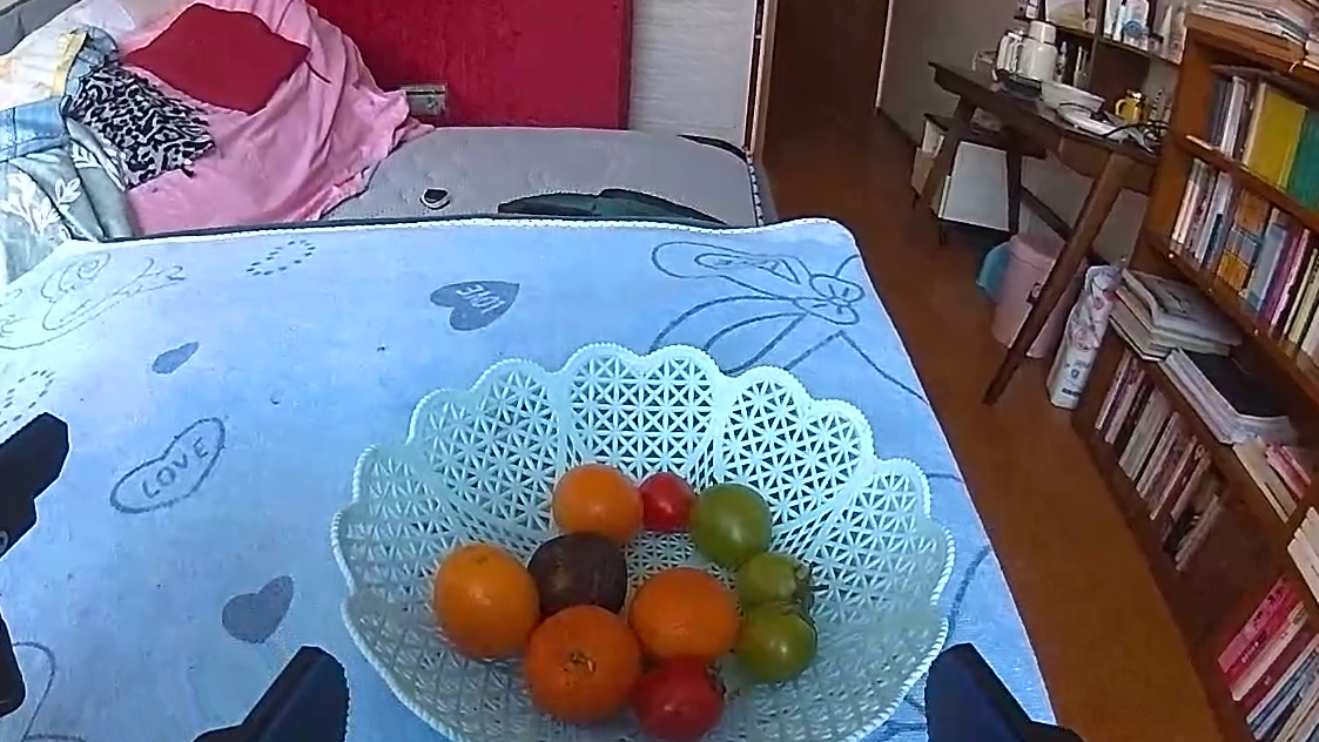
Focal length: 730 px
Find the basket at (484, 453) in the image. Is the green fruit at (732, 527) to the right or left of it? Right.
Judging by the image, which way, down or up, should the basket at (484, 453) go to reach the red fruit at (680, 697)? Down.
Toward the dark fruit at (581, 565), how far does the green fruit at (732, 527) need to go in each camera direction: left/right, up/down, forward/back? 5.8 cm left; 1.1 cm down; 2.6 cm back.
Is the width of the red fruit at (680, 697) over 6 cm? No.
